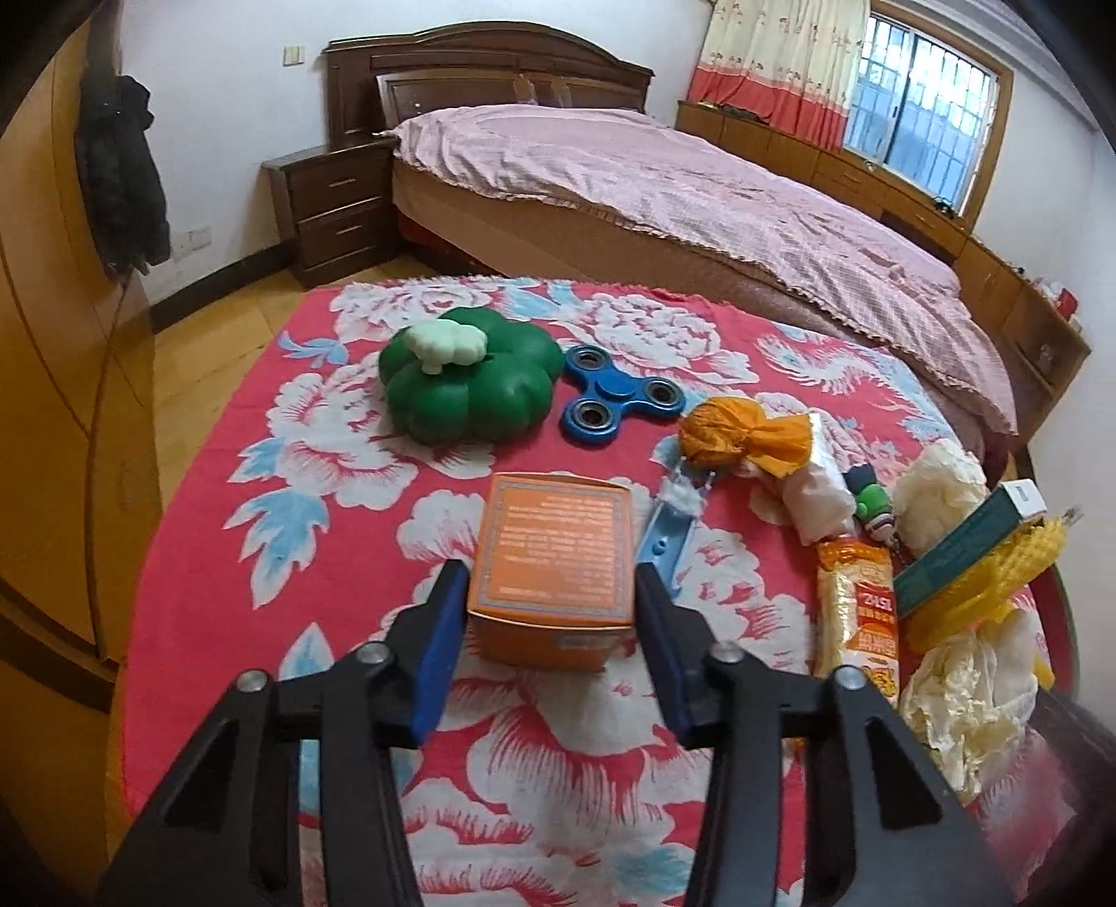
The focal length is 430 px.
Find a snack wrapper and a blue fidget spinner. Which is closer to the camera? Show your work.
Snack wrapper: at (858, 607), depth ≈ 13.5 cm
Blue fidget spinner: at (614, 401), depth ≈ 21.8 cm
Depths: 13.5 < 21.8
Answer: snack wrapper
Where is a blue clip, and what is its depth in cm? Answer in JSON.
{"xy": [663, 529], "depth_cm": 16.6}
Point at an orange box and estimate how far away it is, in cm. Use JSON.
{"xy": [554, 558], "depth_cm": 11.6}
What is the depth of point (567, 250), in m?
0.925
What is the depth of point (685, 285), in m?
0.760
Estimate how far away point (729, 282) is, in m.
0.697
